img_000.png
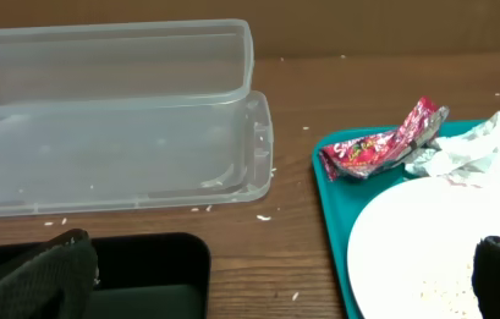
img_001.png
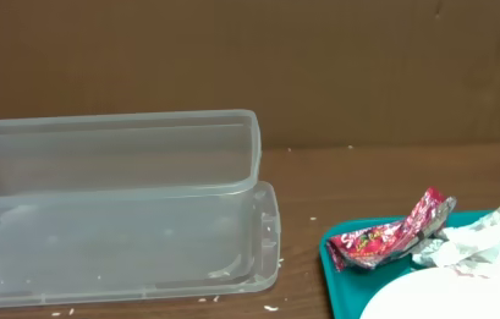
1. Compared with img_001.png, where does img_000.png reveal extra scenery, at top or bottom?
bottom
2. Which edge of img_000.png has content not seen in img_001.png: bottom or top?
bottom
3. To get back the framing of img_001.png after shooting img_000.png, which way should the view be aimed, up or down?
up
